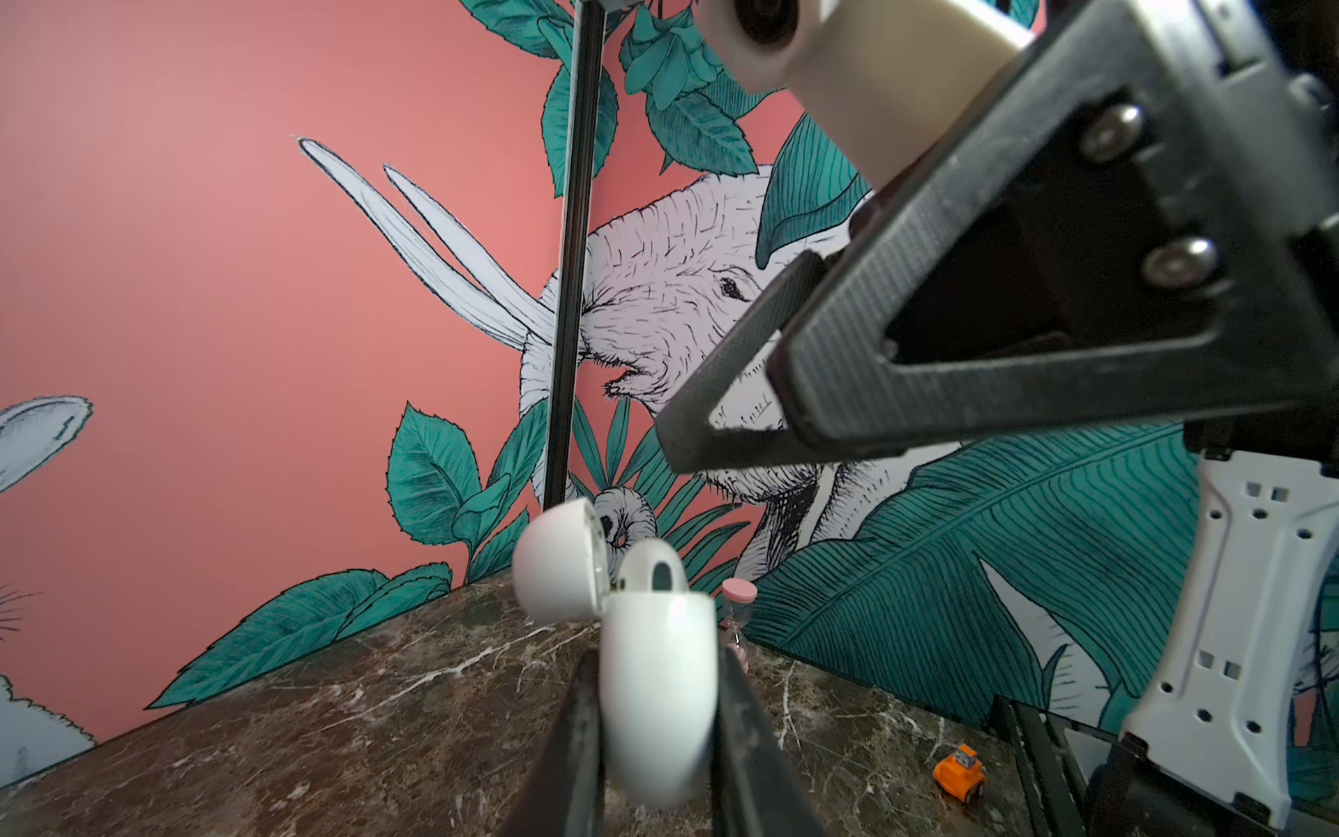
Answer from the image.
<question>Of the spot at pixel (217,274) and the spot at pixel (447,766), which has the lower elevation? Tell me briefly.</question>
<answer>It's the spot at pixel (447,766).</answer>
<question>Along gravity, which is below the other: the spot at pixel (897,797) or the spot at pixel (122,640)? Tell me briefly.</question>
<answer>It's the spot at pixel (897,797).</answer>
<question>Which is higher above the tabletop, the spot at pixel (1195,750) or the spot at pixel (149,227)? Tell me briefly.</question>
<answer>It's the spot at pixel (149,227).</answer>
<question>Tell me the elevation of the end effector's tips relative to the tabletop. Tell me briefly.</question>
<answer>The tips are 11.7 inches up.</answer>
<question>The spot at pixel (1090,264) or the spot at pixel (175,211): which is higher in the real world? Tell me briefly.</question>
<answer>It's the spot at pixel (175,211).</answer>
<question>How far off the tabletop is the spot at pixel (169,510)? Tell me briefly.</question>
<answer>Its height is 6.7 inches.</answer>
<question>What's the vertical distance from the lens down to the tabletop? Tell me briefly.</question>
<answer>It's 14.0 inches up.</answer>
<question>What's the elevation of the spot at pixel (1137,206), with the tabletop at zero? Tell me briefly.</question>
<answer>Its height is 15.2 inches.</answer>
